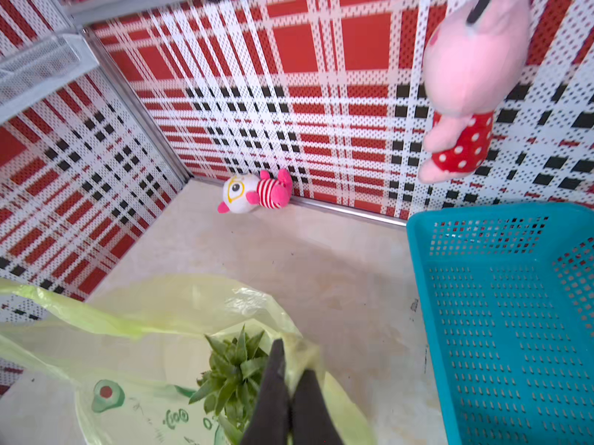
depth of pixel x=509, y=366 Pixel x=509, y=366 appears at a camera distance of 0.388 m.
How far are pixel x=524, y=221 and pixel x=291, y=429 from each other? distance from pixel x=524, y=221 to pixel x=291, y=429 is roughly 0.527 m
How far does pixel x=291, y=429 lie from the point of view of this shot? From the viewpoint of this photo, pixel x=291, y=429 is 0.066 m away.
Under 0.17 m from the camera, pixel x=524, y=221? Write 1 for yes and 0 for no. 0
What's the difference between how far pixel x=379, y=190 is and how far pixel x=436, y=264 is from the camera? The depth gap between pixel x=436, y=264 and the farther pixel x=379, y=190 is 0.094 m.
Checking: how far is pixel x=243, y=63 from my camera right now? In camera coordinates, pixel x=243, y=63 has a depth of 0.472 m.
In the actual world, pixel x=402, y=359 is how far from pixel x=436, y=264? A straight line from pixel x=402, y=359 to pixel x=436, y=264 would be 0.183 m long.
What depth does the camera see pixel x=402, y=359 at? Looking through the camera, pixel x=402, y=359 is about 0.422 m away.
